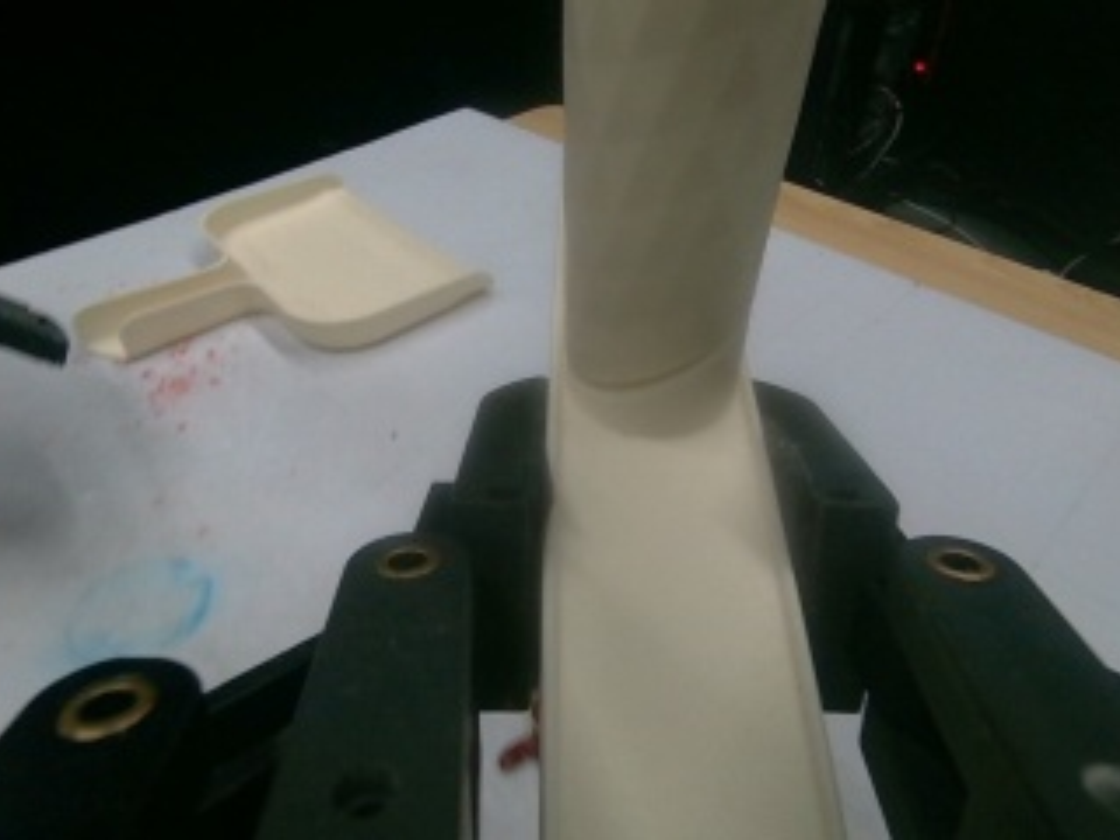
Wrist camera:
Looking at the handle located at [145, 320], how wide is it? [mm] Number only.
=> 29
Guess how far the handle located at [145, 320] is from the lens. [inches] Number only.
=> 14.6
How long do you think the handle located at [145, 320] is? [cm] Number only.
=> 8.2
